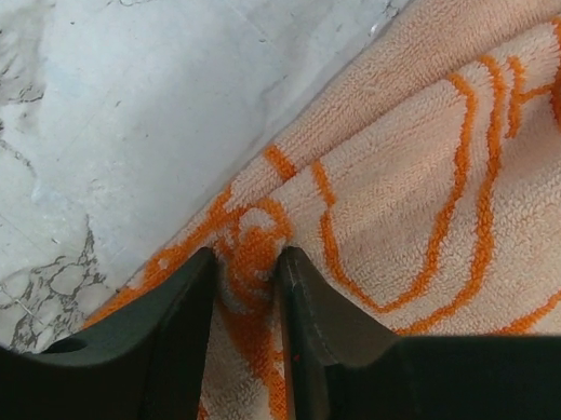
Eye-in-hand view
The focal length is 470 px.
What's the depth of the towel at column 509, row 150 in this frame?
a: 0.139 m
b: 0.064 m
a
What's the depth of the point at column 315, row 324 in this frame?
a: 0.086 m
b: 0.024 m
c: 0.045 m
a
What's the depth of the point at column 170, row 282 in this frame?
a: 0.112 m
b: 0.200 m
a
